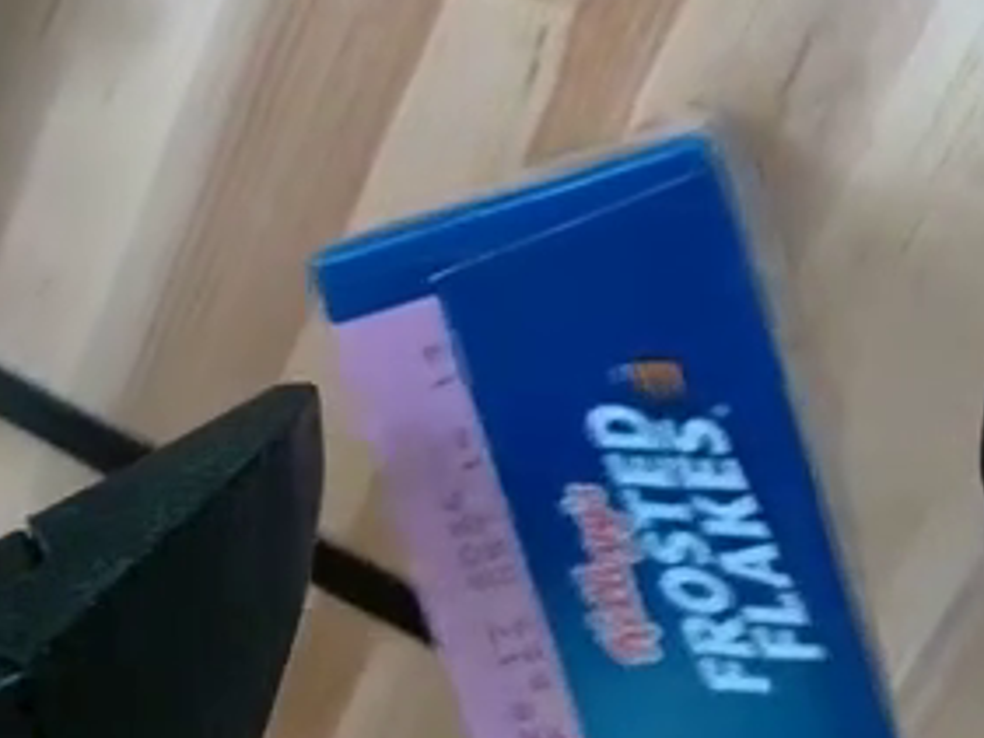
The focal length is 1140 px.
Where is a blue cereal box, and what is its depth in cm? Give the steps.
Location: (562, 369)
Edges: (417, 587), (808, 466)
Size in pixels = sqrt((808 - 417)^2 + (587 - 466)^2) = 409 px
Real size: about 4.2 cm
Depth = focal length * real size / size in pixels = 1140 * 4.2 / 409 = 11.7 cm
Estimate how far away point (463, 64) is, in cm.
23.6
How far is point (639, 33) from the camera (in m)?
0.229
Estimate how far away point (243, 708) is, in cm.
8.6
